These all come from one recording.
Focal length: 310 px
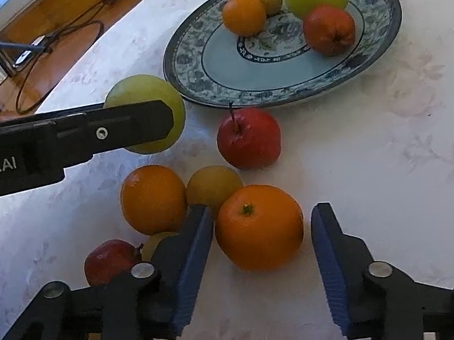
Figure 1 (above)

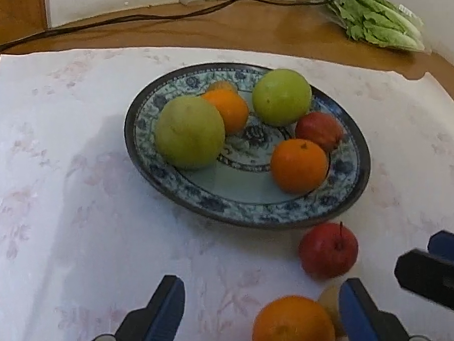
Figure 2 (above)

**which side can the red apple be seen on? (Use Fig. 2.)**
right

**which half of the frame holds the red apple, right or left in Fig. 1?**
left

